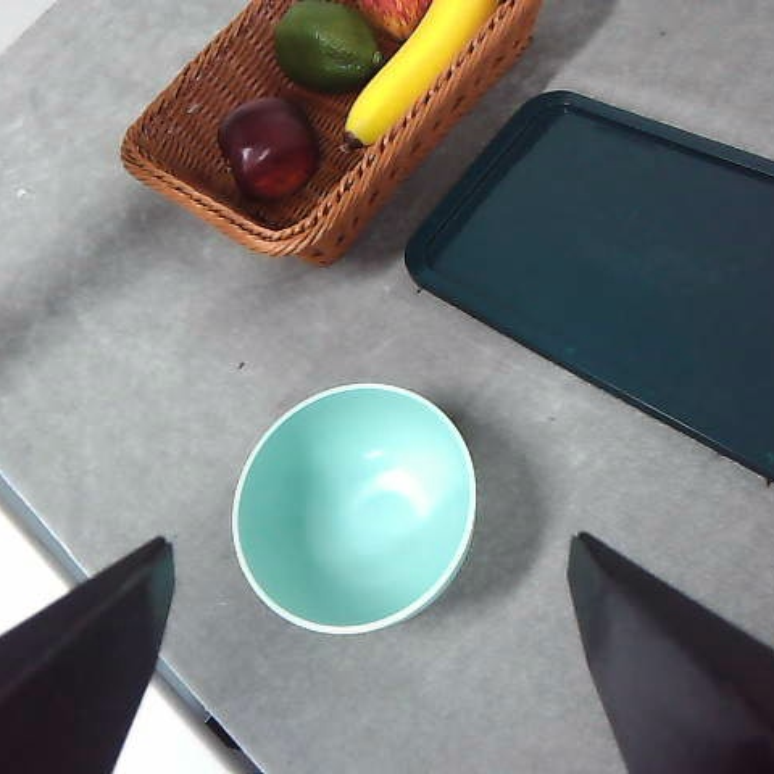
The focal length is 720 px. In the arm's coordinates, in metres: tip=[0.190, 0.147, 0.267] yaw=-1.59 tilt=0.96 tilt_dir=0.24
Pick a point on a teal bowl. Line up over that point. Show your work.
Teal bowl: pixel (353, 507)
Going straight down, the gripper lands at: (553, 726)
Offset right in the image ~ -0.090 m
Offset up in the image ~ 0.105 m
Image right, in the arm's axes = (cos(yaw), sin(yaw)) = (cos(-1.59), sin(-1.59)) = (-0.019, -1.000)
Image up, in the arm's axes = (-sin(yaw), cos(yaw)) = (1.000, -0.019)
Move = offset right * image right + offset up * image up = -0.090 * (-0.019, -1.000) + 0.105 * (1.000, -0.019) = (0.107, 0.088) m
New position = tip + move = (0.190, 0.147) + (0.107, 0.088) = (0.297, 0.235) m
Distance to move = sqrt(0.107**2 + 0.088**2) = 0.139 m
Lined up already (within 0.02 m)? 0.139 >= 0.02, so no
